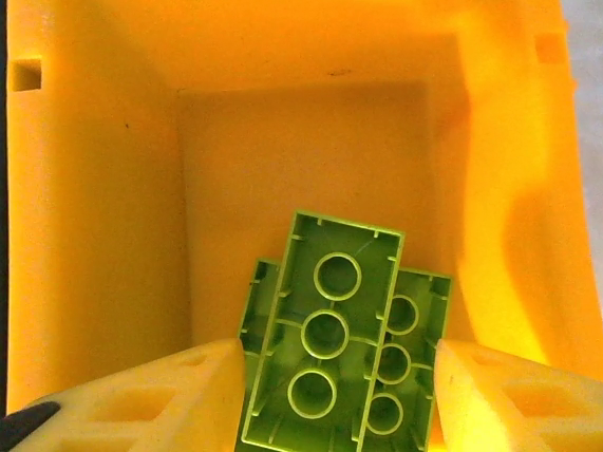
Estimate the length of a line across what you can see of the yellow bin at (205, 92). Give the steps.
Real size ≈ 11.8 cm
Edges: (10, 177), (579, 175)
Size in the image = sqrt((579 - 10)^2 + (177 - 175)^2) = 569 px
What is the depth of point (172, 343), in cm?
13.5
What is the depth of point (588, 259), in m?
0.087
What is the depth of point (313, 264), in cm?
12.0
